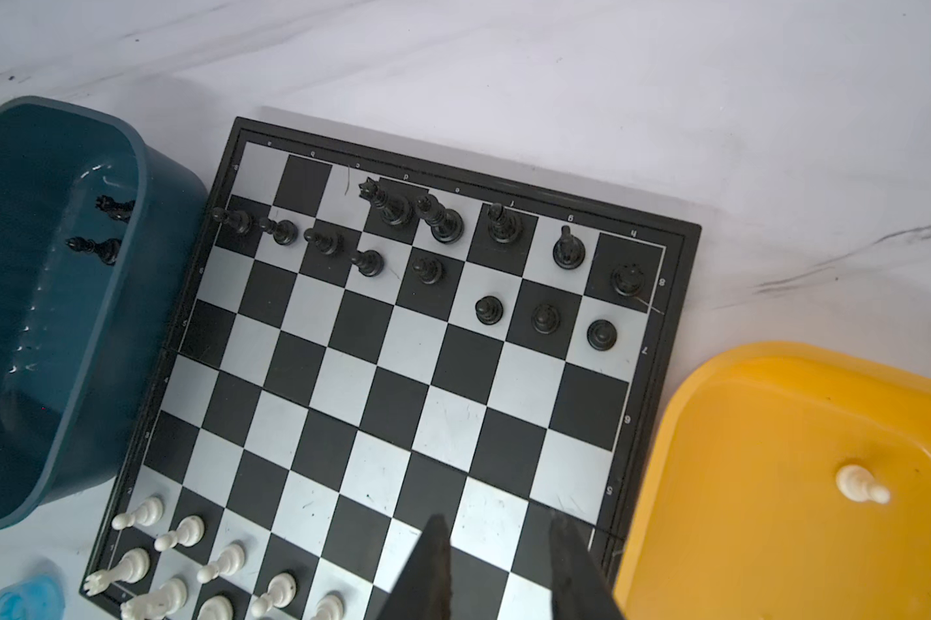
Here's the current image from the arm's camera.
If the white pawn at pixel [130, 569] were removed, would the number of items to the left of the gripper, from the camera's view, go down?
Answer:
yes
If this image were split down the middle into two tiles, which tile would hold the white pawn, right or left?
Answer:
left
